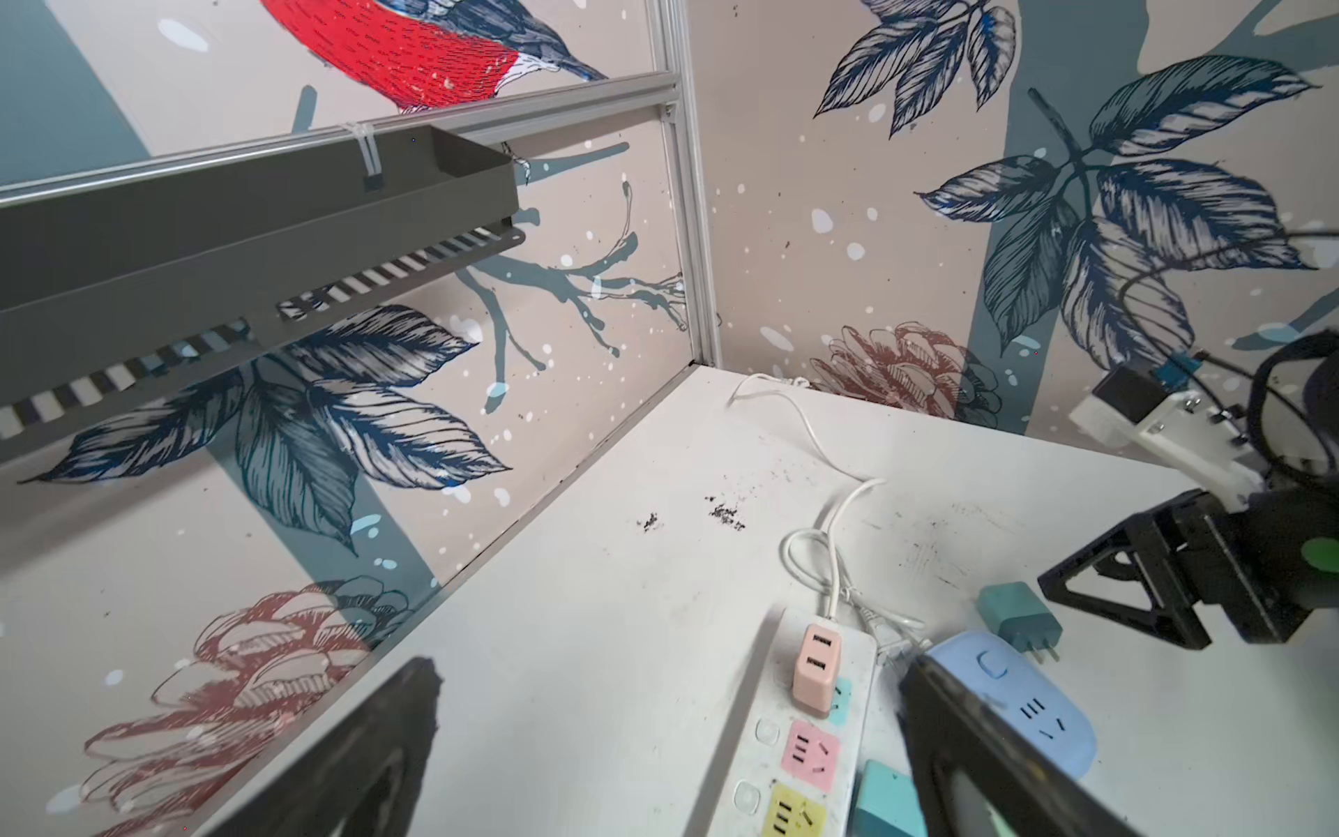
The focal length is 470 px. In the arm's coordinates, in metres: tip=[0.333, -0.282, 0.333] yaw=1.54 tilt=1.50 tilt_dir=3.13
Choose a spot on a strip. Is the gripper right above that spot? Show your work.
Strip: pixel (754, 724)
Where the gripper would land: below the image
Gap right in the image: about 0.018 m
Gap up in the image: about 0.135 m
Image right, in the arm's axes = (cos(yaw), sin(yaw)) = (cos(1.54), sin(1.54)) = (0.031, 1.000)
Image up, in the arm's axes = (-sin(yaw), cos(yaw)) = (-1.000, 0.031)
Move = gap right * image right + gap up * image up = 0.018 * (0.031, 1.000) + 0.135 * (-1.000, 0.031) = (-0.134, 0.022) m
Goal = tip + move = (0.333, -0.282) + (-0.134, 0.022) = (0.199, -0.260) m
Length of the move = sqrt((-0.134)^2 + 0.022^2) = 0.136 m
Lined up (within 0.02 m)? 0.136 >= 0.02, so no
